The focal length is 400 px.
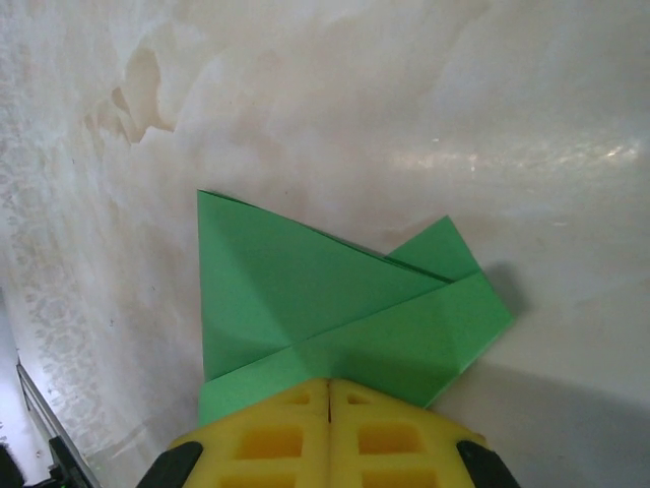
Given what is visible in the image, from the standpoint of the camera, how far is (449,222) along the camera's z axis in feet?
0.213

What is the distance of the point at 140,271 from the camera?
16.5 centimetres

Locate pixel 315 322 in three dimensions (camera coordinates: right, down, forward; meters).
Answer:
(-0.002, 0.017, 0.092)

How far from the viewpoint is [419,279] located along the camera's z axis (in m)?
0.070

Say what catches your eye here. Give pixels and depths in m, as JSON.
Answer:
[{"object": "paper", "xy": [335, 316], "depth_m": 0.087}]

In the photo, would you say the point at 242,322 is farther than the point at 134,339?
No

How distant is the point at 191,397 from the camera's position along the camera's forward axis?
0.155 m

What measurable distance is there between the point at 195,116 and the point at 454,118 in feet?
0.252

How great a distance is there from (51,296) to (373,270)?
1.064 ft

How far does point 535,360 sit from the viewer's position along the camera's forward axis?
0.197 ft

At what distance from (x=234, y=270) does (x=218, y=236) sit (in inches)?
0.42

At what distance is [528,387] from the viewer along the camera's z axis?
62 mm

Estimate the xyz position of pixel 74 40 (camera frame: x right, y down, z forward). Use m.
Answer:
(-0.102, -0.085, 0.161)

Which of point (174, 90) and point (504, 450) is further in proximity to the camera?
point (174, 90)

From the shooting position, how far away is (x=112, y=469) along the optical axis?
0.943 feet

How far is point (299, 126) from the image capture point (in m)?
0.084

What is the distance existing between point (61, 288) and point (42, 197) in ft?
0.209
